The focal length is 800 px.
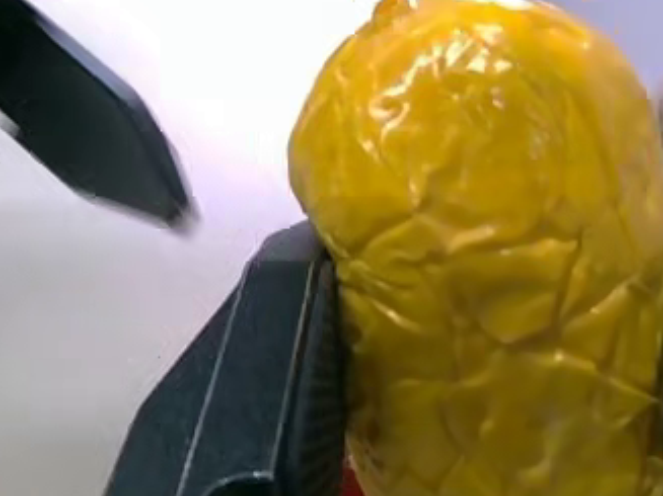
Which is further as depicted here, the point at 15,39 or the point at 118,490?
the point at 15,39

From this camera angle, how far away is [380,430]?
0.278 feet

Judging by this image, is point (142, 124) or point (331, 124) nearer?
point (331, 124)

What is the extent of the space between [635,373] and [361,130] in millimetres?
36

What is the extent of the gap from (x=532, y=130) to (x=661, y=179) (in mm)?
16

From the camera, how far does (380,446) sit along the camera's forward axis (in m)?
0.086

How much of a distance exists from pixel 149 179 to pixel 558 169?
10.7 cm

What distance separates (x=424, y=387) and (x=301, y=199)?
0.024 metres

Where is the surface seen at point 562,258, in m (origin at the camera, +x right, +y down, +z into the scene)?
(0.022, 0.001, 0.074)

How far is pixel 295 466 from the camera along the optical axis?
63mm

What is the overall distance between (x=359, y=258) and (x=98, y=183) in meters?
0.103

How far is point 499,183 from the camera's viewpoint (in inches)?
2.89

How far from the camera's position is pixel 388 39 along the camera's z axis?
8.1cm

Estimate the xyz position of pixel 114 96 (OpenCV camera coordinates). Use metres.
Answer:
(-0.042, -0.030, 0.161)

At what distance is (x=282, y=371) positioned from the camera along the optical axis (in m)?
0.068

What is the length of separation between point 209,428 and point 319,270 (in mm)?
22

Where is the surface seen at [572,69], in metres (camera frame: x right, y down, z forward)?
(0.024, -0.017, 0.075)

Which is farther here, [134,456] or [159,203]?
[159,203]

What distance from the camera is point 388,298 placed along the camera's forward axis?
0.079 m

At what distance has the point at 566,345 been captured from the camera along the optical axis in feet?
0.250

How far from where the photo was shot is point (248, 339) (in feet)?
0.236
